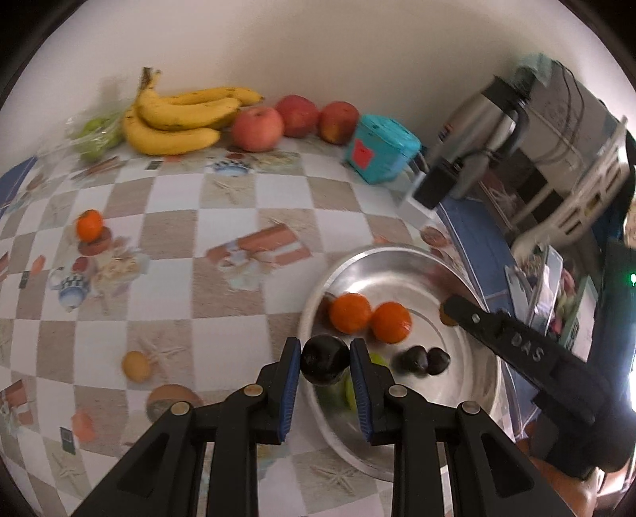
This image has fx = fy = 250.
Need depth of pixel 466,130 from the camera.

~326mm

Find the distance between pixel 491,180 and the camera.

~496mm

Could you estimate how far pixel 452,298 is from the camera?

~174mm

Can you tell how far pixel 243,397 is from the camera?

~74mm

Find the distance between pixel 243,397 and pixel 303,295.

~158mm

Depth check: is pixel 174,372 in front of pixel 207,279 from the camera's point of view? Answer yes or no.

Yes

Pixel 303,295 — depth?

~230mm

In the actual world, pixel 207,279 is how far from pixel 174,372?

~90mm

